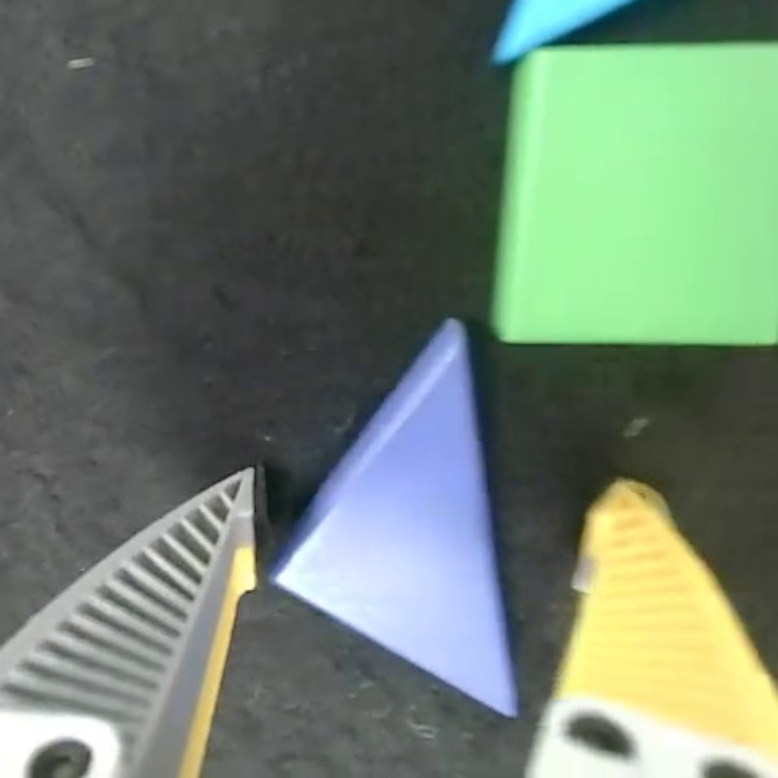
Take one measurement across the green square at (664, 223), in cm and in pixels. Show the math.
Physical span: about 3.4 cm
Endpoints: (663, 342), (666, 45)
Span in the image = sqrt((666 - 663)^2 + (342 - 45)^2) = 297 px
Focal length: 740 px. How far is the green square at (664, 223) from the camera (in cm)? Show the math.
Depth = focal length * physical span / span in the image = 740 * 3.4 / 297 = 8.5 cm
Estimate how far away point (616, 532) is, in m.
0.102
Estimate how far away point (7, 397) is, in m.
0.105
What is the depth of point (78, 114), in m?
0.090
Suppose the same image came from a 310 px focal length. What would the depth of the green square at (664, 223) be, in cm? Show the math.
Depth = focal length * physical span / span in the image = 310 * 3.4 / 297 = 3.5 cm
